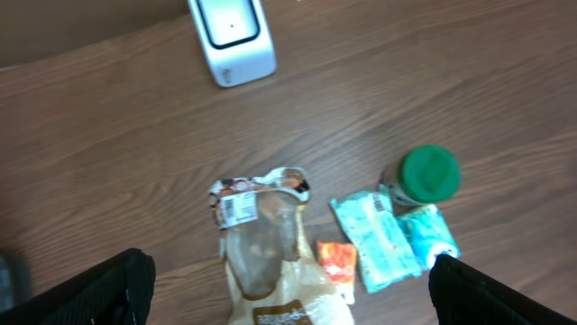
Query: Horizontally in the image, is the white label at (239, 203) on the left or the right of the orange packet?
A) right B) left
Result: B
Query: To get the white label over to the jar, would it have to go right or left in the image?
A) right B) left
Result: A
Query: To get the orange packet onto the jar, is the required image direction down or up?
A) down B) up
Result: B
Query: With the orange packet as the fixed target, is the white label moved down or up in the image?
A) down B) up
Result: A
